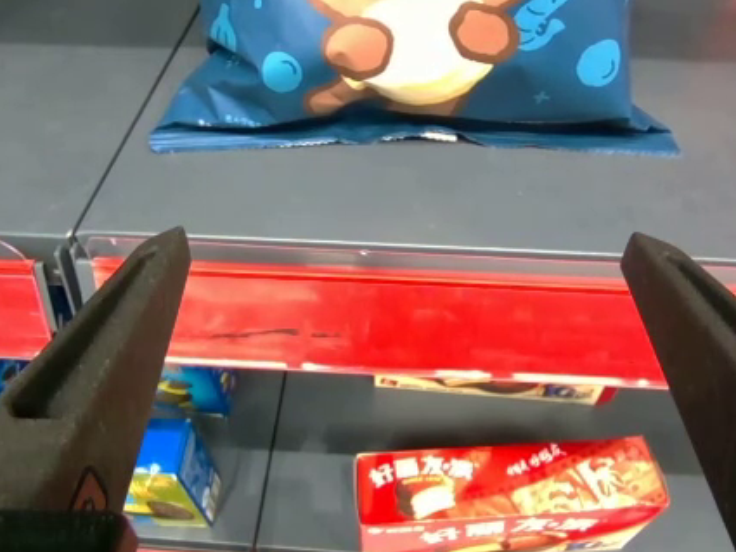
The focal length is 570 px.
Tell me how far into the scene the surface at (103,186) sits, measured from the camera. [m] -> 0.221 m
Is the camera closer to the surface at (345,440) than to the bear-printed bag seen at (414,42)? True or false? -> false
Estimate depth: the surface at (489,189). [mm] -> 216 mm
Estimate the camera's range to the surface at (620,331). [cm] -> 19.9 cm
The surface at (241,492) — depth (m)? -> 0.514 m
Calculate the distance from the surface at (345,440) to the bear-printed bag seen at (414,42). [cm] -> 42.2 cm
